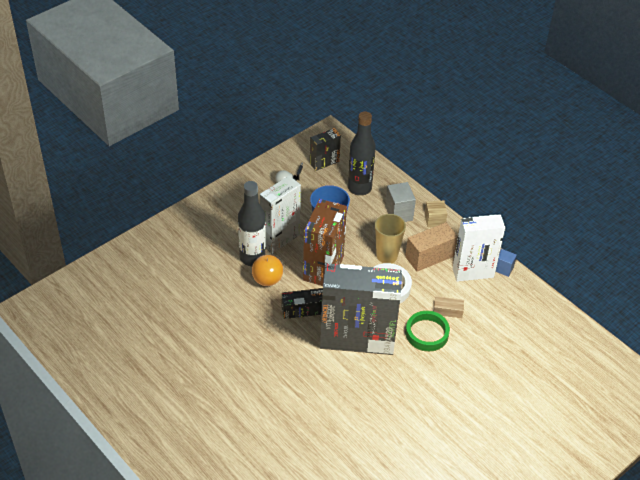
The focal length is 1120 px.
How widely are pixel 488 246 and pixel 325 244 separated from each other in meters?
0.363

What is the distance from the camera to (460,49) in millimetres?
4603

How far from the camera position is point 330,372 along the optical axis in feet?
7.764

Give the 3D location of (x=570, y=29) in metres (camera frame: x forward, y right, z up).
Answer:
(4.420, 0.988, 0.830)

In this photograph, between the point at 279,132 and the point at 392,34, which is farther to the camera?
the point at 392,34

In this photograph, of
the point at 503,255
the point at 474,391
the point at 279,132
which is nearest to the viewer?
the point at 474,391

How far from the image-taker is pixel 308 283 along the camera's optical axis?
2528mm

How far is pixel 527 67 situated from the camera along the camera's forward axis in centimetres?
453.7

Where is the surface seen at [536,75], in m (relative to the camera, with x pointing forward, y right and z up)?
(4.505, 0.870, 0.661)

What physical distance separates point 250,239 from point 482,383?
596 mm

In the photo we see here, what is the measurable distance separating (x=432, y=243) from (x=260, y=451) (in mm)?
628

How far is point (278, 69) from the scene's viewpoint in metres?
4.486

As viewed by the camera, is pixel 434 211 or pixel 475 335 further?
pixel 434 211

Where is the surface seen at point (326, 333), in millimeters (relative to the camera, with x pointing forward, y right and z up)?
(2364, 14, -197)

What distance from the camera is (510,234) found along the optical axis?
3.921 meters

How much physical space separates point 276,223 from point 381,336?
37.0 centimetres

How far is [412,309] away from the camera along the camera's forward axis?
2486mm

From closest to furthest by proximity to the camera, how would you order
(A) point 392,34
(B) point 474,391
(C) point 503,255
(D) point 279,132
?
(B) point 474,391
(C) point 503,255
(D) point 279,132
(A) point 392,34

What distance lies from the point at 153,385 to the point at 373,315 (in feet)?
1.577

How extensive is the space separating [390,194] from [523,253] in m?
1.356

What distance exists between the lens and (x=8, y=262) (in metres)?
3.773

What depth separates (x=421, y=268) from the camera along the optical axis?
255.9cm
